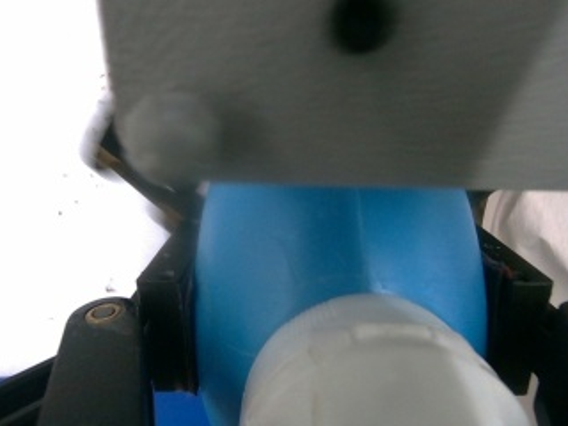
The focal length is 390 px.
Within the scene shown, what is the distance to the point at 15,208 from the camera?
0.319m

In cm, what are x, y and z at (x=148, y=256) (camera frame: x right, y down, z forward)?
(-11.6, 3.7, 33.0)

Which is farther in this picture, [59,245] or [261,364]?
[59,245]

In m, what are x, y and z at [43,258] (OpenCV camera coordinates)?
(-0.203, 0.038, 0.326)

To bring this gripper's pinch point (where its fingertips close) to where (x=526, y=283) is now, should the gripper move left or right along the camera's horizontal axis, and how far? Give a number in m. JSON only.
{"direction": "right", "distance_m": 0.037}

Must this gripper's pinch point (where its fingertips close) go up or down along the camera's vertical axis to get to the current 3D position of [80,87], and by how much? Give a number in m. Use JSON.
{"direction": "up", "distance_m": 0.108}

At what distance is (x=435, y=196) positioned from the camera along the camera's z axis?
0.264 feet

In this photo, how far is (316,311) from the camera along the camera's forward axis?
66 millimetres

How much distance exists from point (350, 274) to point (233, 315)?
0.024 m

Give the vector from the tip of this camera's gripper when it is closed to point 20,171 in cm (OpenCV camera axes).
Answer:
(-22.6, -4.2, 20.1)

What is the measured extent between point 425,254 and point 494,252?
0.074ft

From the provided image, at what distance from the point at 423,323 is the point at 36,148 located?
34.4cm

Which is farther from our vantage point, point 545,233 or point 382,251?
point 545,233

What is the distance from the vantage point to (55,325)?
0.334 metres

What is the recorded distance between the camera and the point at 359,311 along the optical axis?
0.208 ft

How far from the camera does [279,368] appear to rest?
5.7 centimetres

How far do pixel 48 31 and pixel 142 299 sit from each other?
31.8 centimetres

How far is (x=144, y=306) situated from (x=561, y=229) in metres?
0.390

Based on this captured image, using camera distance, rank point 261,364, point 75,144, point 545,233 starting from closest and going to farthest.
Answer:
point 261,364 → point 75,144 → point 545,233

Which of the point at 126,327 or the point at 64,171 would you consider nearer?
the point at 126,327

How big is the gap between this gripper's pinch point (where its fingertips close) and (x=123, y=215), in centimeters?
25.6

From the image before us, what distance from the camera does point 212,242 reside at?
0.264 ft

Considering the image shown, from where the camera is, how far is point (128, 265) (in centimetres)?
33.0

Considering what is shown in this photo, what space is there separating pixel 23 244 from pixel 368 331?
351mm

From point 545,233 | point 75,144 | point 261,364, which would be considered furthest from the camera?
point 545,233

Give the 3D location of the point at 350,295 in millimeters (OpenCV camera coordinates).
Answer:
(12, 15, 68)

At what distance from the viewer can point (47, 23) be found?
0.301m
